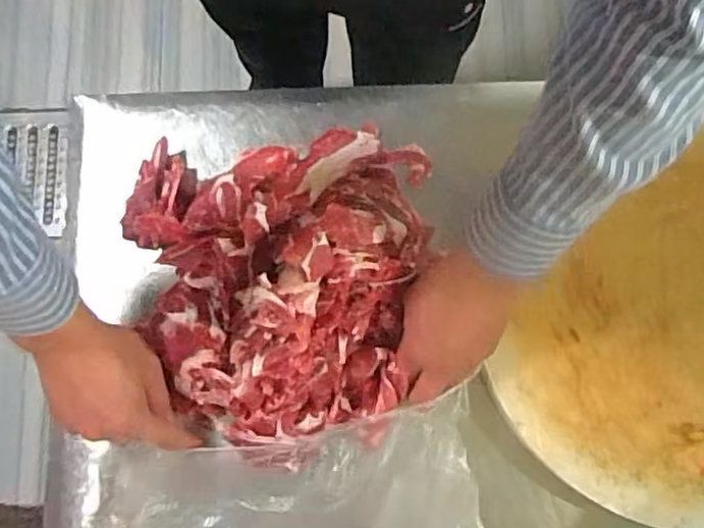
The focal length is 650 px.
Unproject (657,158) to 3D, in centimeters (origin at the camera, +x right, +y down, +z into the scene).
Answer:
(18.6, -6.4, 39.6)

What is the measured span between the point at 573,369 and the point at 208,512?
33.0cm

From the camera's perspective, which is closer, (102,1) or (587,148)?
(587,148)

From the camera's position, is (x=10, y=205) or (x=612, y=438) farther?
(x=612, y=438)

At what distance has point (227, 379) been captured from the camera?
542mm

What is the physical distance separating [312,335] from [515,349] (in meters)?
0.185

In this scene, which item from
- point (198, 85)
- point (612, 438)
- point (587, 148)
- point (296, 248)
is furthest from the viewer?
point (198, 85)

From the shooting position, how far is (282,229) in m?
0.544

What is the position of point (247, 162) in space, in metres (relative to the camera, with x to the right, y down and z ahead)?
(-0.098, -0.095, 0.607)

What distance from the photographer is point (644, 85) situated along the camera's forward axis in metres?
0.354

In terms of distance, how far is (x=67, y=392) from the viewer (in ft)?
1.658

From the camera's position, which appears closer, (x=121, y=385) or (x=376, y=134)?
(x=121, y=385)

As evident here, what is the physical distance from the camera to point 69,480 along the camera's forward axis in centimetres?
59.9

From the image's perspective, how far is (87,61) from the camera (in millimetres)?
1452

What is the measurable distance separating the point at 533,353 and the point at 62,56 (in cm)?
131.3

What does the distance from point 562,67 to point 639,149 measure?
66mm

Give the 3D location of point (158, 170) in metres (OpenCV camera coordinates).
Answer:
(-0.180, -0.087, 0.602)

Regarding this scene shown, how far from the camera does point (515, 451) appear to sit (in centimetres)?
59.3

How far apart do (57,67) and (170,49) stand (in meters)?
0.253

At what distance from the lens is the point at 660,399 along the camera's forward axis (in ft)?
1.874

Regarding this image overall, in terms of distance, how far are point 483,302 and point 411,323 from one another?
6.1 centimetres

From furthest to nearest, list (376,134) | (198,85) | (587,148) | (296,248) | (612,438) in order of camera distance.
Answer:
(198,85) → (376,134) → (612,438) → (296,248) → (587,148)

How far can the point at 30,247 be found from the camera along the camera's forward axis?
1.432ft
